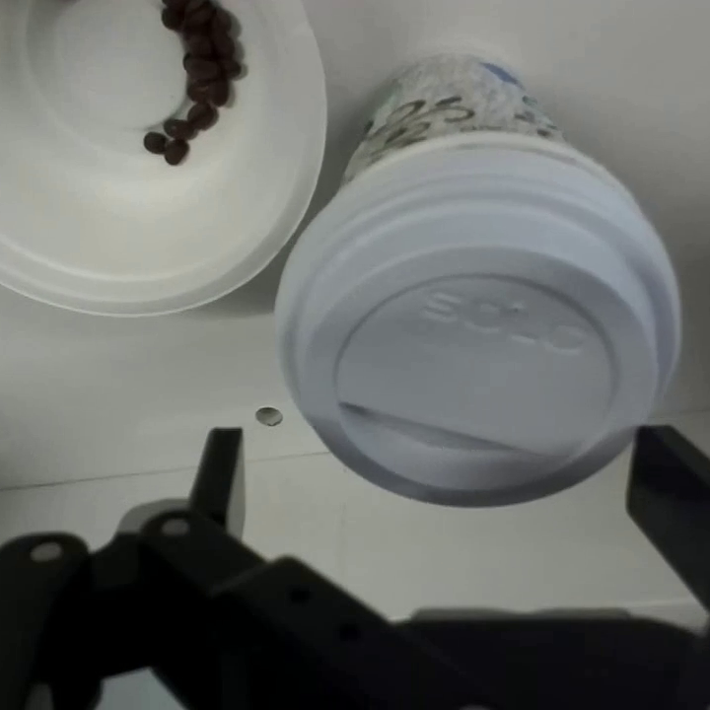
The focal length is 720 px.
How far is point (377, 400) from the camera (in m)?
0.157
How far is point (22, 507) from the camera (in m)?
0.417
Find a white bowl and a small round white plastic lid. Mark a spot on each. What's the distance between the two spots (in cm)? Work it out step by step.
White bowl: at (9, 92), depth: about 26.9 cm
Small round white plastic lid: at (478, 309), depth: about 14.1 cm
Difference in the image plane: about 16.9 cm
Depth difference = 26.9 - 14.1 = 12.8 cm
Straight-line distance = sqrt(difference in the image plane^2 + depth difference^2) = sqrt(16.9^2 + 12.8^2) = 21.2 cm
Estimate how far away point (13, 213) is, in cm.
26.7
